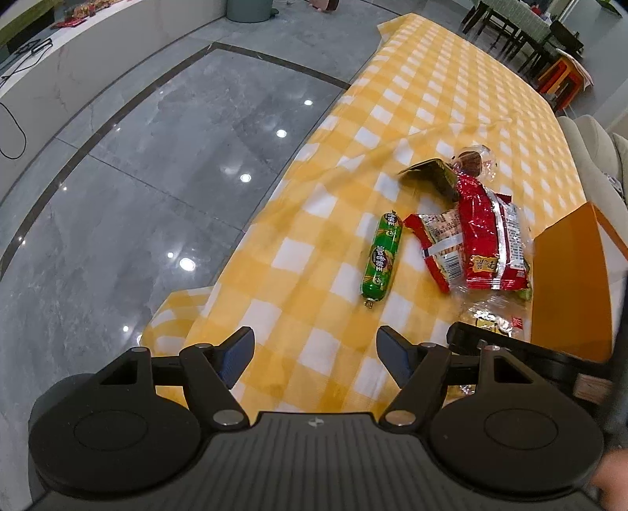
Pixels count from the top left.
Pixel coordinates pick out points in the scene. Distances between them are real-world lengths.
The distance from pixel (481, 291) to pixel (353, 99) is 27.7 cm.
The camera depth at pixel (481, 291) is 25.7 cm.
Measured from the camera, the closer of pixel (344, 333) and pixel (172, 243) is pixel (344, 333).
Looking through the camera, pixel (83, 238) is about 56.8 cm away.
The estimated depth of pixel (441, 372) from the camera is 7.8 cm.
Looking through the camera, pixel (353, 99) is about 33.7 cm away.
